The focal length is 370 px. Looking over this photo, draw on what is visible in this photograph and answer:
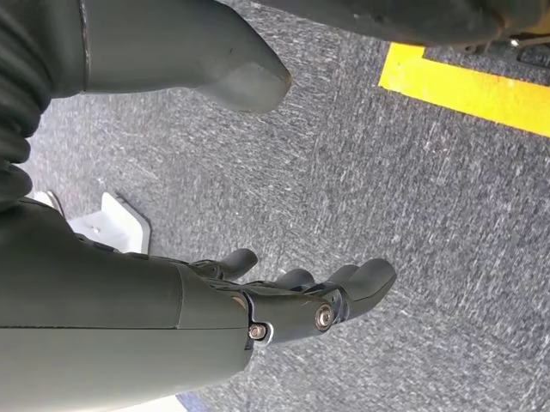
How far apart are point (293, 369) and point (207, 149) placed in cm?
61.9

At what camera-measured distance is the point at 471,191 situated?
23.58 inches

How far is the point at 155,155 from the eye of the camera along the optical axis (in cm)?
117.9

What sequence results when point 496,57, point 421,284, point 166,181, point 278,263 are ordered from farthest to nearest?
1. point 166,181
2. point 278,263
3. point 421,284
4. point 496,57

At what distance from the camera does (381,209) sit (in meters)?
0.708

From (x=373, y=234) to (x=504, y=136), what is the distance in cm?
28.8

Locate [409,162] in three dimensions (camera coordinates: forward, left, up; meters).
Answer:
(0.659, -0.244, 0.078)

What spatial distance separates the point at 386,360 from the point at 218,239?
533 mm

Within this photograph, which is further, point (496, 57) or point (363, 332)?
point (363, 332)

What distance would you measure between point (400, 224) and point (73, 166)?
1.418m

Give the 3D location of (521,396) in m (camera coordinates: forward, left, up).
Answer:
(0.595, -0.415, -0.321)

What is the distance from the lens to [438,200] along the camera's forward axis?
636 millimetres

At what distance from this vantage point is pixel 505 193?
1.856 ft

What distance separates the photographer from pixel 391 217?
0.698m

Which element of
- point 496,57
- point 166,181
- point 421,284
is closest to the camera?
point 496,57

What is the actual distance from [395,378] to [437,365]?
0.101m

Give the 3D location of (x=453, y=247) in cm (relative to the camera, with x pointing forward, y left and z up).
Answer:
(63.2, -31.3, -7.3)

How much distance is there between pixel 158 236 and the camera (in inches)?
48.61

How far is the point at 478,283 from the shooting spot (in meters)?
0.613

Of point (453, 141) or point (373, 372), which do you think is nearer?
point (453, 141)

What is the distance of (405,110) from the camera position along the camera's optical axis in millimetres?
649

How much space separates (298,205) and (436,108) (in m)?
0.355

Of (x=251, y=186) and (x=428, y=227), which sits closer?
(x=428, y=227)
